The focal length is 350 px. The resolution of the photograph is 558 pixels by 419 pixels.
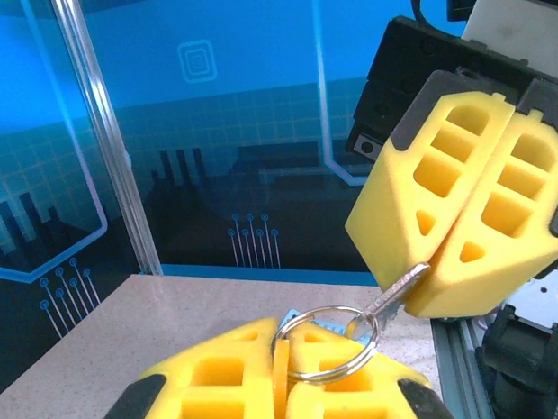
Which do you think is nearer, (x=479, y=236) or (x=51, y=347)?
(x=479, y=236)

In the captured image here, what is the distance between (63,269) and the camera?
0.709 meters

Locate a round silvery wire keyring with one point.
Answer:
[326, 343]

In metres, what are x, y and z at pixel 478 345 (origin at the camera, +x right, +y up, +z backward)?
(0.314, -0.214, -0.548)

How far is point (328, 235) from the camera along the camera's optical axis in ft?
2.543

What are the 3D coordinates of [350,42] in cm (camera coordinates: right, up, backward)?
(12.5, 29.0, -61.0)

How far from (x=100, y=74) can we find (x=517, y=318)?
86.2 centimetres

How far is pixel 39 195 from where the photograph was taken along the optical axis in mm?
662

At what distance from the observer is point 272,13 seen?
0.623m

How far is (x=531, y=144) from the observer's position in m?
0.098

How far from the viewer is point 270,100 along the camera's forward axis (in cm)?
68.8

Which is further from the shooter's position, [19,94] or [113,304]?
[113,304]

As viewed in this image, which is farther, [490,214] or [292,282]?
[292,282]

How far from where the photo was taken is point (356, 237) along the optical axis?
4.15 inches

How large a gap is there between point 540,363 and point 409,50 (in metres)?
0.388

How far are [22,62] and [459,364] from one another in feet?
2.965

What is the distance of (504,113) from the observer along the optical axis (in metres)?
0.100

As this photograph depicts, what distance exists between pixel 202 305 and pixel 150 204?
0.996ft

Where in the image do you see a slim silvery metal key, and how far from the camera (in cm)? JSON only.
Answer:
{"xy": [397, 292], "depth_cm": 8.0}
